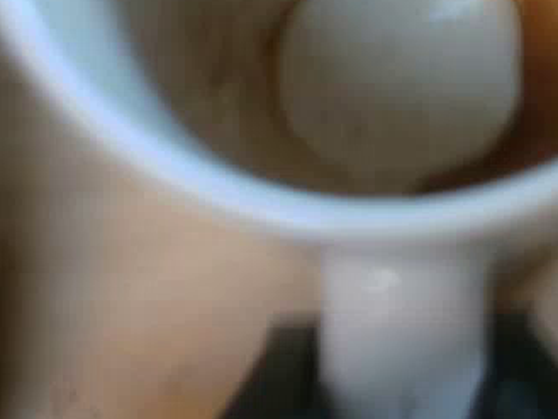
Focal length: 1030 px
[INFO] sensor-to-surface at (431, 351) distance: 9.6 centimeters.
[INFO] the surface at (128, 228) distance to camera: 19.3 centimeters.
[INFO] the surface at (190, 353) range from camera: 18.8 centimeters.
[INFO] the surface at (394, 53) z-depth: 17.8 centimeters.
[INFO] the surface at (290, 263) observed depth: 18.7 centimeters.
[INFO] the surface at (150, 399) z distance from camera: 18.8 centimeters.
